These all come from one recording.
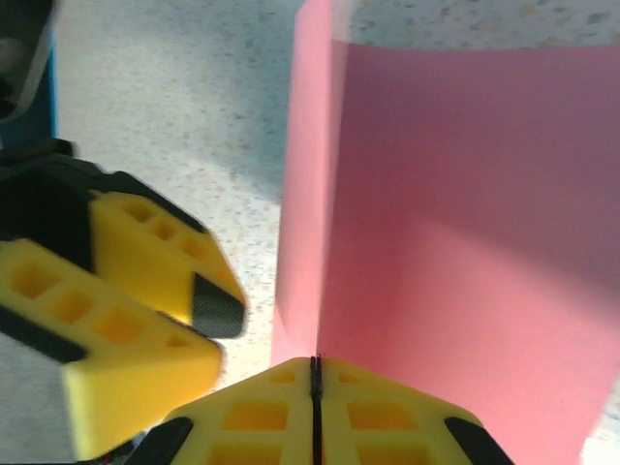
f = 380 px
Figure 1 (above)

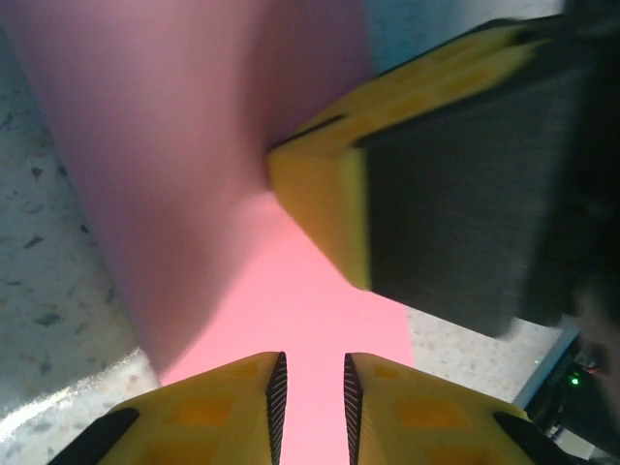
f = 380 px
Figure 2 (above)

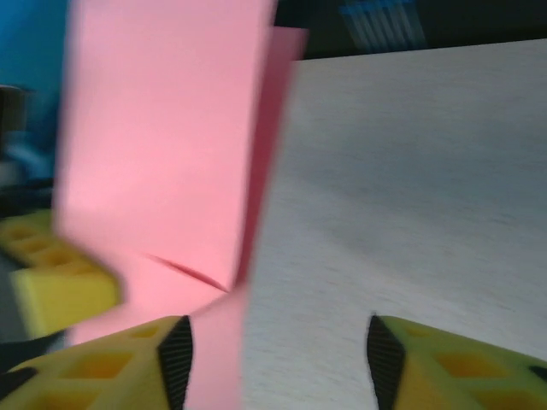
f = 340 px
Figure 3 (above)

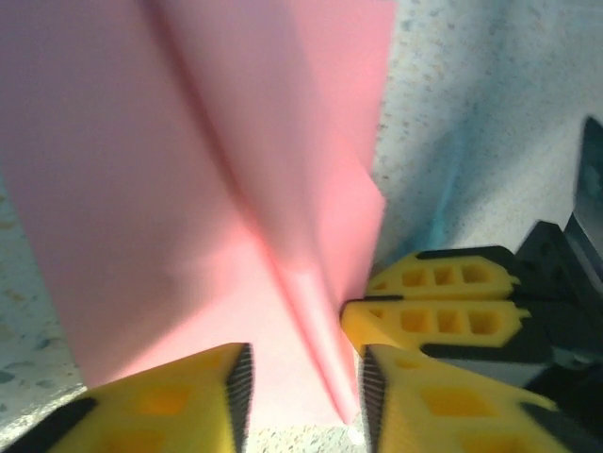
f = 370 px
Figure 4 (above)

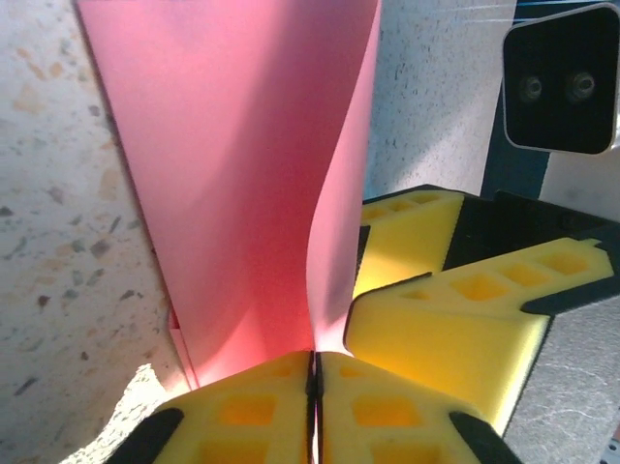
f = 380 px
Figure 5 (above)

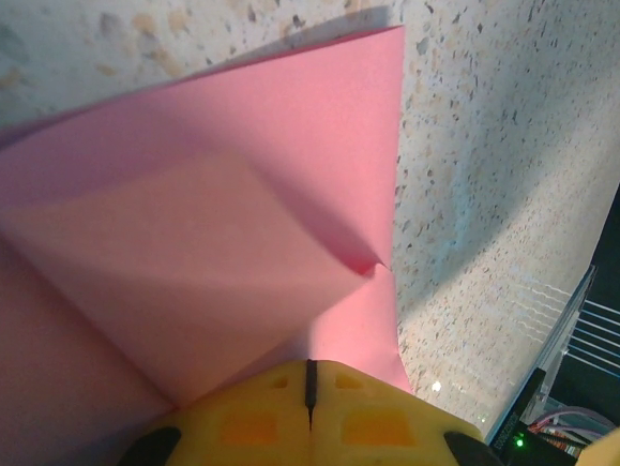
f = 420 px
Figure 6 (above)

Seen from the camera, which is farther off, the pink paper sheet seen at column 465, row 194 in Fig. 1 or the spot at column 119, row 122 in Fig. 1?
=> spot at column 119, row 122 in Fig. 1
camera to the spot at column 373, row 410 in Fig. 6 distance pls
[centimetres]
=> 7.0
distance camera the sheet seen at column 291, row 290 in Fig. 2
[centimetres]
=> 12.3
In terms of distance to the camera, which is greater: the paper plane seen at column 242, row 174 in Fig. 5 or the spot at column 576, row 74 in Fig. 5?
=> spot at column 576, row 74 in Fig. 5
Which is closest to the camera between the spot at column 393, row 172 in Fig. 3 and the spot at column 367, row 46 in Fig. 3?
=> spot at column 393, row 172 in Fig. 3
